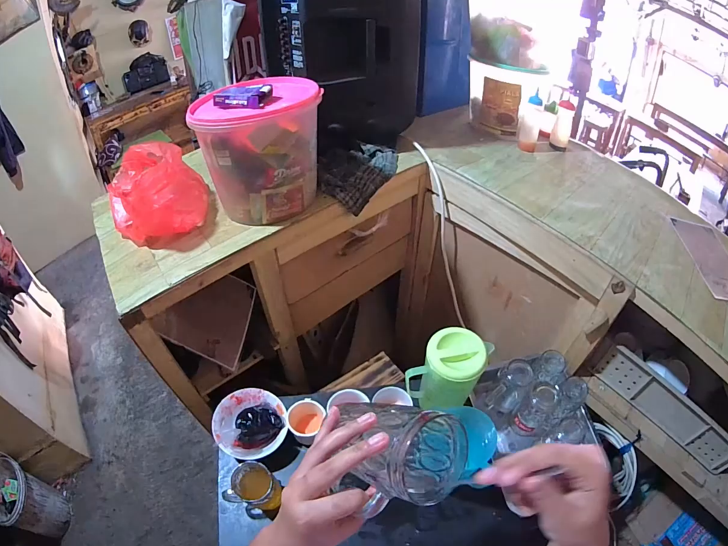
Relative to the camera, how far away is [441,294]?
1.15 metres

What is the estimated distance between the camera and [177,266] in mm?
643

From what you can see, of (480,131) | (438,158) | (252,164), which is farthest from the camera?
(480,131)

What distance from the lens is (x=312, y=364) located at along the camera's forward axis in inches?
46.18

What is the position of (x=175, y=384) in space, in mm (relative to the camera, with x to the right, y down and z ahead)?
(-410, 245, 716)

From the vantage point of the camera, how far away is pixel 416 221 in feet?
3.42

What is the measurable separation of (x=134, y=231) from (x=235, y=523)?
24.72 inches

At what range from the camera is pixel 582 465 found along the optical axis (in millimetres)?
190

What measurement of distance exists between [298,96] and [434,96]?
69.9cm

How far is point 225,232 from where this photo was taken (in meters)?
0.72

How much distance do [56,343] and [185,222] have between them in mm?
1787

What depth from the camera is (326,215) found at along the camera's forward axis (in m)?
0.79

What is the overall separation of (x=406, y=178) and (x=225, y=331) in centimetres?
57.5

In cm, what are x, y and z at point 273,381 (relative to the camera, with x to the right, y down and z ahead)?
(-25.5, 30.6, 99.9)

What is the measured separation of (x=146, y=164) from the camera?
75.0 centimetres

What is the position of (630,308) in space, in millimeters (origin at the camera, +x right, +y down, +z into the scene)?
(744, 99, 840)

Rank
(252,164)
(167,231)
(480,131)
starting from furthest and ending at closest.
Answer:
(480,131) > (167,231) > (252,164)

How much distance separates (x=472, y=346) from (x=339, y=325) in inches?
22.55

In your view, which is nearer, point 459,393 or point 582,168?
point 459,393

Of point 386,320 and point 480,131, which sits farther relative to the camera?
point 386,320

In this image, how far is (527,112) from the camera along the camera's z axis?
3.092ft

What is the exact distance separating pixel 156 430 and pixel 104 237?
1163 millimetres

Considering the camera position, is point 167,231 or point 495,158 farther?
point 495,158
